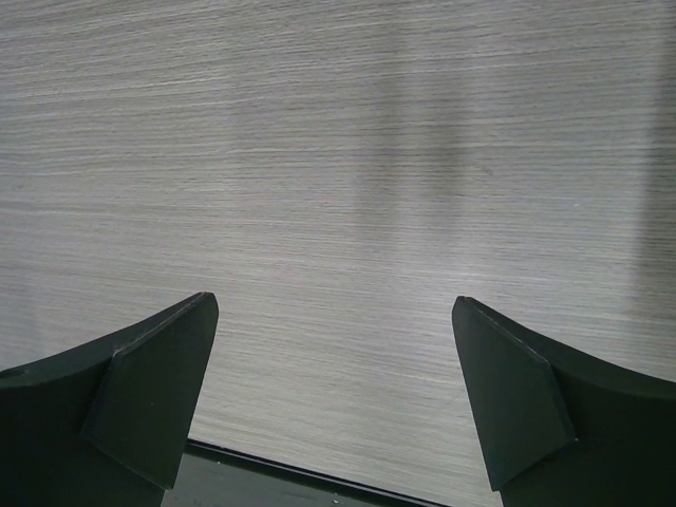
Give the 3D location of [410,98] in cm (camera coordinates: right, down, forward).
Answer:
(4.5, -9.8, 26.1)

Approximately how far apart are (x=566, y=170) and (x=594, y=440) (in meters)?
0.216

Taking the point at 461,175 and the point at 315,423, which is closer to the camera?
the point at 461,175

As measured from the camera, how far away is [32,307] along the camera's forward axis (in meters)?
0.436

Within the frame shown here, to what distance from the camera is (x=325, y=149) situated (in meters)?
0.287

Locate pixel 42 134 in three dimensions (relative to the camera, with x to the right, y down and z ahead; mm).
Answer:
(-266, -106, 367)

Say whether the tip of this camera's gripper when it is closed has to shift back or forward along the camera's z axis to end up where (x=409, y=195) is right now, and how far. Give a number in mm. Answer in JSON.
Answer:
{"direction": "forward", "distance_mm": 128}

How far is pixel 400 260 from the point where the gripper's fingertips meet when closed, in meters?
0.150

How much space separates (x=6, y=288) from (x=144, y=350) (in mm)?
468

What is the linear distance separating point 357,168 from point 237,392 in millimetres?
232

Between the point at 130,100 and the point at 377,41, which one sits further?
the point at 130,100

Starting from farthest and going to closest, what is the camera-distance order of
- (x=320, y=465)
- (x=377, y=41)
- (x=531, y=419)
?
(x=320, y=465) > (x=377, y=41) > (x=531, y=419)

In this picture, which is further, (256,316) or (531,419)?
(256,316)

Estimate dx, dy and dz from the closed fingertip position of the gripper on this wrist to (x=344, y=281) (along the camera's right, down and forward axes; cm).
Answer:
(0.7, 0.3, 16.1)

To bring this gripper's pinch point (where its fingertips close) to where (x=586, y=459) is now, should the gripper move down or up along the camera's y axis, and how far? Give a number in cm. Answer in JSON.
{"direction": "down", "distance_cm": 1.7}

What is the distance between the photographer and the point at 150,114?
325mm

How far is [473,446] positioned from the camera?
1.028 feet

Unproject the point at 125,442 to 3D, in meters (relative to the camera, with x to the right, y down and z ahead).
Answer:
(-0.046, 0.040, 0.087)

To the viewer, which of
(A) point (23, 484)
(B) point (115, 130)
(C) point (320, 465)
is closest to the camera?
(A) point (23, 484)

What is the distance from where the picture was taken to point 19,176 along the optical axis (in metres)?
0.390

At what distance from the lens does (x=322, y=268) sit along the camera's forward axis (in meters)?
0.313

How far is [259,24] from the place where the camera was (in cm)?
27.9

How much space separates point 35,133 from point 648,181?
47.4cm

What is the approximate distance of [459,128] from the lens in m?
0.256

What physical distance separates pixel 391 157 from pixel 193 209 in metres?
0.167

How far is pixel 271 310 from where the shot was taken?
1.110 feet

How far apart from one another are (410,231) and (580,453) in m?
0.219
